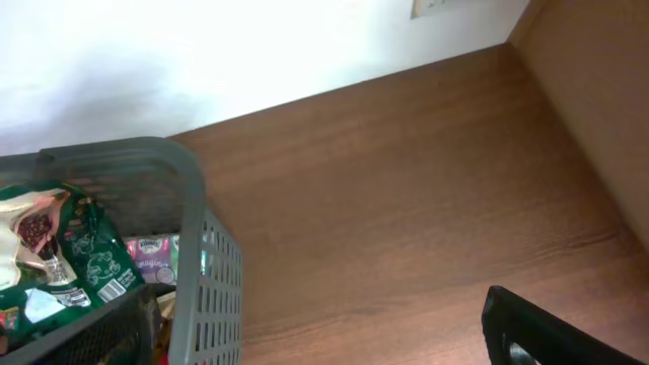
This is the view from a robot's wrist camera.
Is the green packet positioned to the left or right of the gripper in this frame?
Left.

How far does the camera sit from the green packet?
Roughly 14.5 inches.

